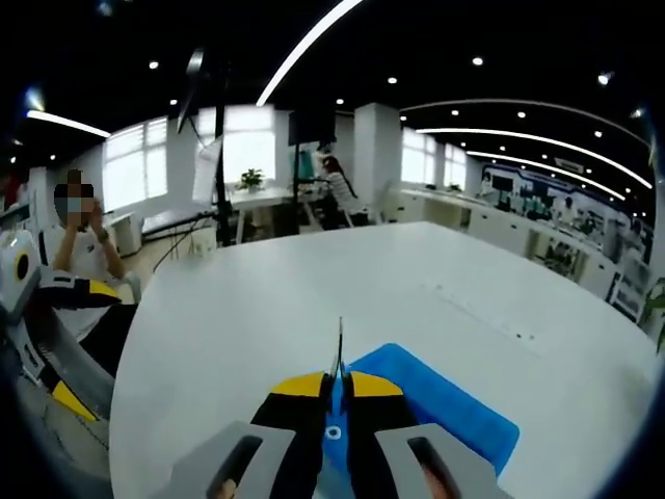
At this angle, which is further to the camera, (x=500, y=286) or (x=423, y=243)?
(x=423, y=243)

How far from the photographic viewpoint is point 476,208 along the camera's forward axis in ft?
6.989

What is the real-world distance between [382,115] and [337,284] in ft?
13.622

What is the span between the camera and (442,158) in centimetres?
521.5

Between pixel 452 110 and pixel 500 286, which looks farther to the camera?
pixel 452 110

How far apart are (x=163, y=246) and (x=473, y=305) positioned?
4164 mm

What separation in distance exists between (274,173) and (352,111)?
7.199 ft

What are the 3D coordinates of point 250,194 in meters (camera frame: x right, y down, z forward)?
(-0.970, -0.827, 2.322)

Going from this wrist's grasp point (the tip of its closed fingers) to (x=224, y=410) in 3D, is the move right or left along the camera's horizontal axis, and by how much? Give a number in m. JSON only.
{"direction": "left", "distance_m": 0.119}

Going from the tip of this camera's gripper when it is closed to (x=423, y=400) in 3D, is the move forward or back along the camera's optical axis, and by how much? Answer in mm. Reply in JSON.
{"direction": "forward", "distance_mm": 52}

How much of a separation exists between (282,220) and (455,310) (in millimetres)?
2501

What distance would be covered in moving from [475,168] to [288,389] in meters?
7.414

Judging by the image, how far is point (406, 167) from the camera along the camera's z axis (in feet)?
16.044

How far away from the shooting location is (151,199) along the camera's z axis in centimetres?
290.9

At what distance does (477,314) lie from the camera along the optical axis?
0.334 metres

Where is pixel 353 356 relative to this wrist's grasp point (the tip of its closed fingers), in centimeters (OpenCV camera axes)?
(2.0, 5.2, 13.8)

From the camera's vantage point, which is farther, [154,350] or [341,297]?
[341,297]

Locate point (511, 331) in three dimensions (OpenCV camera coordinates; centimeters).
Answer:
(31.0, 11.3, 28.0)

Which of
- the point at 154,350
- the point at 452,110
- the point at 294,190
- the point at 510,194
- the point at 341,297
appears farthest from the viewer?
the point at 510,194

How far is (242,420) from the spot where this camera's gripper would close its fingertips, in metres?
0.140

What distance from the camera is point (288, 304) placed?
14.41 inches

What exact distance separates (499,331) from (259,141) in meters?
4.506

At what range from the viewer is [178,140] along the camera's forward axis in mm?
2804

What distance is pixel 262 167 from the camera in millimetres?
3811

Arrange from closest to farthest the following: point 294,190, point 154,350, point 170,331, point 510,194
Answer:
point 154,350 → point 170,331 → point 294,190 → point 510,194

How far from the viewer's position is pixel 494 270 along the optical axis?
1.677ft

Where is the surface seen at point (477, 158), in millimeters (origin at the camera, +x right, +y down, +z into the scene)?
(4400, -3329, 5136)
